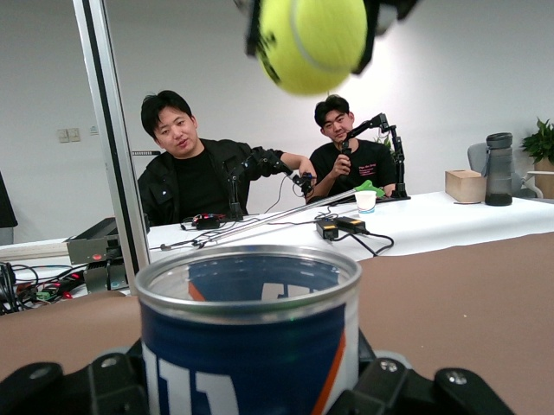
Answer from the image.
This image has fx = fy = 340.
I need to know: is the spot at pixel (246, 359) nearer the camera than the spot at pixel (504, 327) is? Answer: Yes
